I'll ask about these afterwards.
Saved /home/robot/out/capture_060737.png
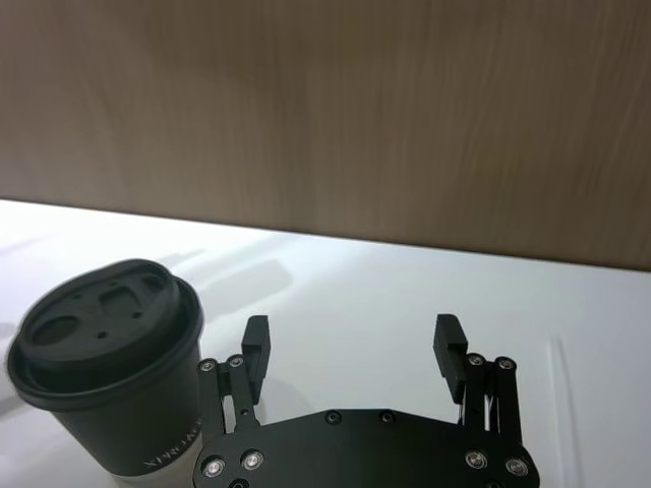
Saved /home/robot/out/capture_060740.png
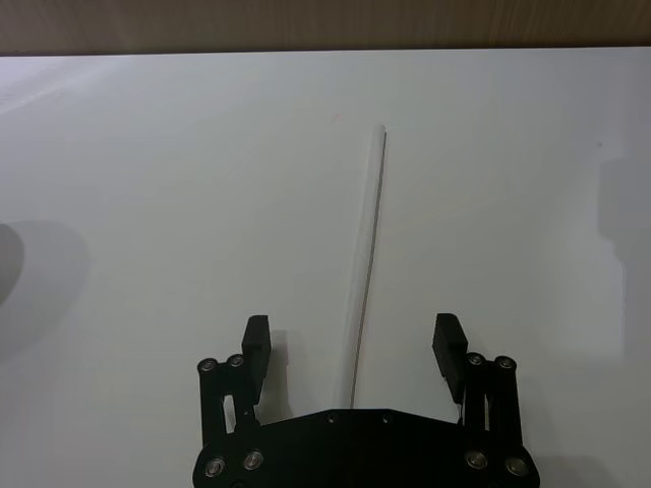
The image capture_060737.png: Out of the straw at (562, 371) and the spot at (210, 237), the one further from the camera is the spot at (210, 237).
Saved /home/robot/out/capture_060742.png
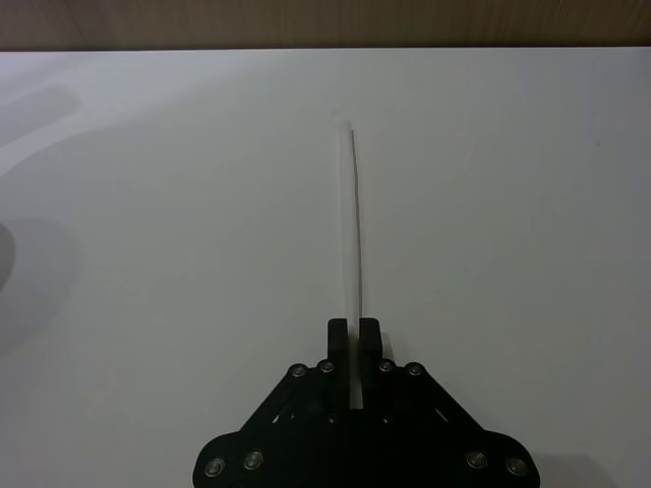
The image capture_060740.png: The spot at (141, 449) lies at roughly 15.7 cm from the camera.
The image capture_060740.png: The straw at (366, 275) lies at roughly 20.1 cm from the camera.
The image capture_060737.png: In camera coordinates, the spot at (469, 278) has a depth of 40.4 cm.
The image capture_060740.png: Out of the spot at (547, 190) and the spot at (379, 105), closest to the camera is the spot at (547, 190).
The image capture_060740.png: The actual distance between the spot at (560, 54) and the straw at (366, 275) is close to 27.6 cm.
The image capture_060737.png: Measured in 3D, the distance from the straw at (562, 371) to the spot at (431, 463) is 25.6 cm.
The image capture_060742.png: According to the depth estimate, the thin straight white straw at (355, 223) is 21.8 cm from the camera.
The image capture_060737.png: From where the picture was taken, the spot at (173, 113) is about 44.2 cm away.
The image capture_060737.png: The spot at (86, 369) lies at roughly 17.7 cm from the camera.
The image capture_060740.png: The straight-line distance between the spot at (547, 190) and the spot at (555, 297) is 7.4 cm.
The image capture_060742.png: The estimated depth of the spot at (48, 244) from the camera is 22.1 cm.
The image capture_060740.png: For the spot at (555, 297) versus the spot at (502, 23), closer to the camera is the spot at (555, 297).
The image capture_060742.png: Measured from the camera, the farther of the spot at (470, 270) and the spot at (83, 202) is the spot at (83, 202).
